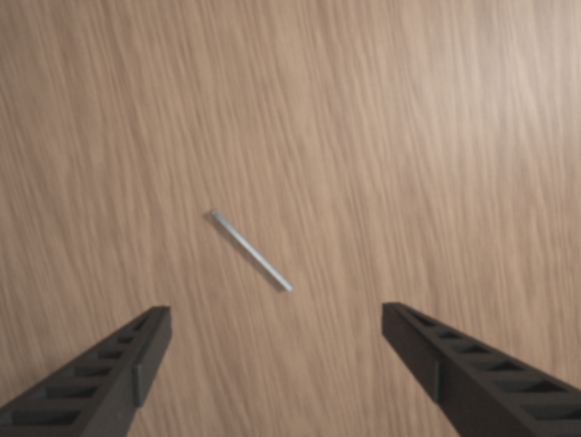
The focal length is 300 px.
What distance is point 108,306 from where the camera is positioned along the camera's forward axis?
0.191 meters

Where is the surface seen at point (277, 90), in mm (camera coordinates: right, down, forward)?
(-10, -81, 179)

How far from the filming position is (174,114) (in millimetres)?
171

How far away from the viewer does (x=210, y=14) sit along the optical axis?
0.531 feet

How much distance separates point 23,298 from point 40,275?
20 mm

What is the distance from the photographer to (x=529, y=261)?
0.768 ft

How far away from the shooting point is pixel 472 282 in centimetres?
23.1

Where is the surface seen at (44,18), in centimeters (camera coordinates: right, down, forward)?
(-14.8, -12.1, 14.5)

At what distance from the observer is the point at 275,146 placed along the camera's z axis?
18.7cm

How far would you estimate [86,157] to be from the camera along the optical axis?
6.58 inches

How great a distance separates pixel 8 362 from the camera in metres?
0.188

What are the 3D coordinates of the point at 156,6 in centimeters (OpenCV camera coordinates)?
(-8.1, -12.8, 15.5)

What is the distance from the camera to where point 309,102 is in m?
0.184
